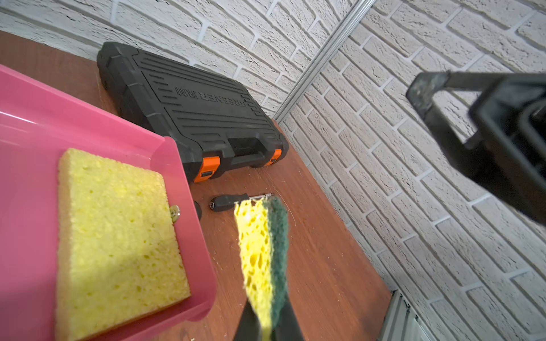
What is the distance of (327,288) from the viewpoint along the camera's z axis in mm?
411

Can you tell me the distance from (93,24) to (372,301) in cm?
84.0

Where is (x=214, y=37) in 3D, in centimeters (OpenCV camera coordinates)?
(-14.0, -33.4, 49.4)

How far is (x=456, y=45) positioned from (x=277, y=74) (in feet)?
1.601

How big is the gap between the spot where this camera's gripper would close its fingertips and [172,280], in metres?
0.096

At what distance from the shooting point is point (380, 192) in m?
0.610

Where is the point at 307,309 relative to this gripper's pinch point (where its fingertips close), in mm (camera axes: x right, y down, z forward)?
(71, 176, 251)

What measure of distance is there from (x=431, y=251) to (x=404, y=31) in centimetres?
59.3

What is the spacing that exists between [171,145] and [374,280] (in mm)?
620

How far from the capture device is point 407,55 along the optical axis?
1.811 feet

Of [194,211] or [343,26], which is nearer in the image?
[194,211]

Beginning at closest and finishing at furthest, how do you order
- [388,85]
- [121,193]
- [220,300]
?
[121,193], [220,300], [388,85]

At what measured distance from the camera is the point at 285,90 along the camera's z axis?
0.760 metres

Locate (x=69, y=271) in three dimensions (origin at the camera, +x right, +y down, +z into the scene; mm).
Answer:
(-112, 50, 108)

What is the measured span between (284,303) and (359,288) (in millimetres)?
517

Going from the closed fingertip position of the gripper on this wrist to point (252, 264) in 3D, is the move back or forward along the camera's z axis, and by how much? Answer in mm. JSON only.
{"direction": "back", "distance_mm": 18}

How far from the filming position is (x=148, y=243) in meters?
0.150

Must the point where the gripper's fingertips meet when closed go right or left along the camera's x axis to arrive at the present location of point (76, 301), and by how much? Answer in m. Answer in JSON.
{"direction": "left", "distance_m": 0.104}

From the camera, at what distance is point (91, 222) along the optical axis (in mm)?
127

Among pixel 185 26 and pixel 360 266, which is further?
pixel 360 266

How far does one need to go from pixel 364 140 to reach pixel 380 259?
36.5 cm

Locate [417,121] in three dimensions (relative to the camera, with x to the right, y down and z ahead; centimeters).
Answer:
(41.9, -14.5, 53.9)

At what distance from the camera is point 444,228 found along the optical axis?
1.682 feet

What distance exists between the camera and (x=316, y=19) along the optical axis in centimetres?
59.5

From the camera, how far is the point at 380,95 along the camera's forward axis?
59.9 centimetres

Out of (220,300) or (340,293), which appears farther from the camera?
(340,293)

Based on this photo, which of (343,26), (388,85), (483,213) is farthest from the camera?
(343,26)
